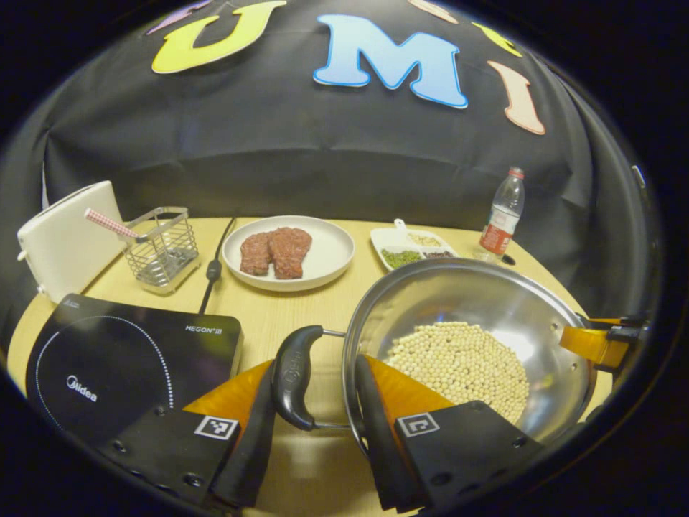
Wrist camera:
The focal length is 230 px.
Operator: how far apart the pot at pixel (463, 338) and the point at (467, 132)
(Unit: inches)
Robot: I get 19.0 inches.
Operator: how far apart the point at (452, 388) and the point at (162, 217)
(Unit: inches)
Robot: I get 28.0 inches.
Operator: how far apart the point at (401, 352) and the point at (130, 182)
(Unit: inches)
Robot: I get 27.7 inches.
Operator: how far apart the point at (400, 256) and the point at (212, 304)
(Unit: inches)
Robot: I get 11.9 inches.
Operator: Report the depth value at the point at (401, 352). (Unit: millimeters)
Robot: That's 203 millimeters.
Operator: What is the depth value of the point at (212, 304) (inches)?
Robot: I'd estimate 10.3 inches.
